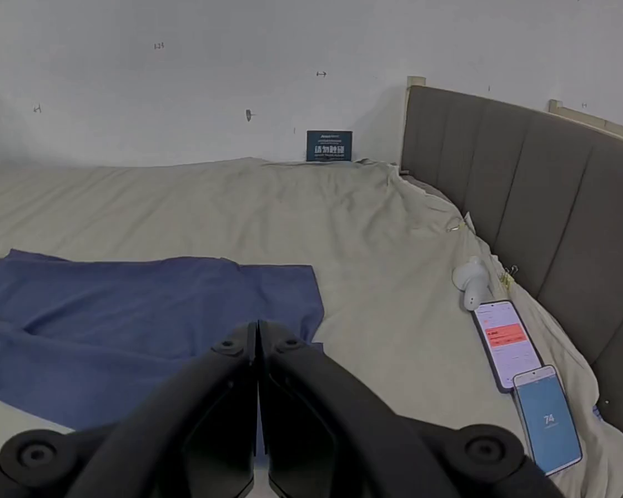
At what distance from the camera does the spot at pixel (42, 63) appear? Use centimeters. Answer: About 81 cm
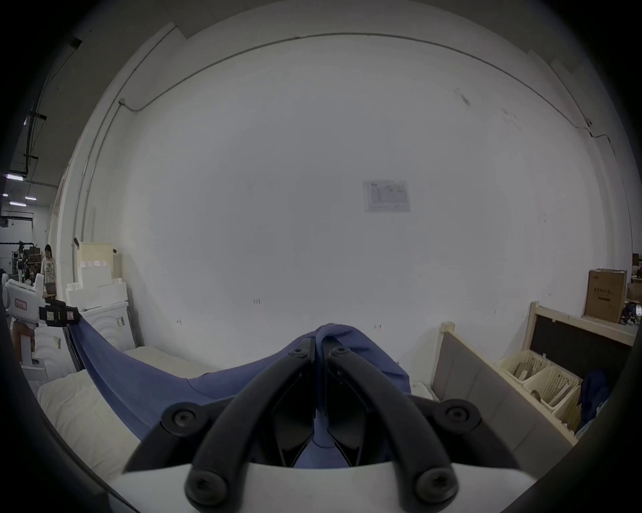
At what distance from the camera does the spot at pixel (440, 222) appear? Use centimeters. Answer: About 81 cm
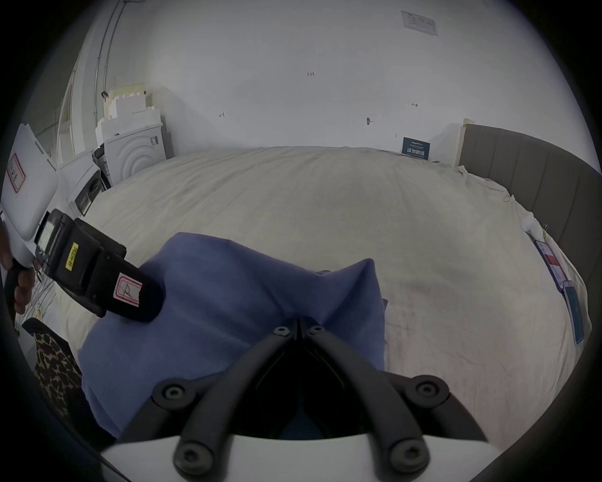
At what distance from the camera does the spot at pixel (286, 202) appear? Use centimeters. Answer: About 28 cm
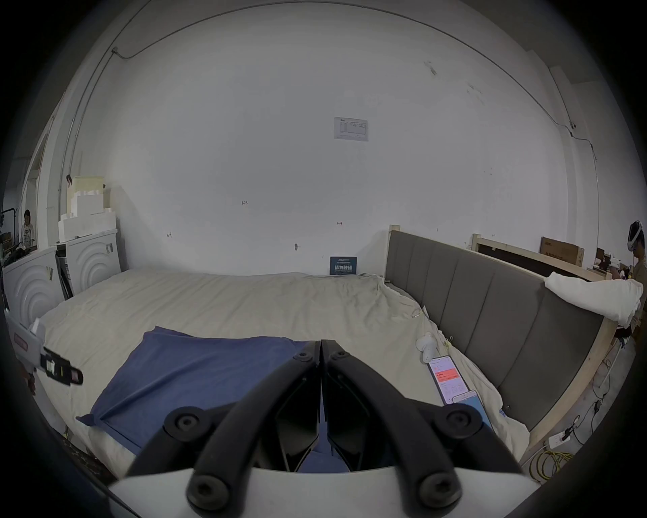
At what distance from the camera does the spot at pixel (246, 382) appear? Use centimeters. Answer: About 38 cm
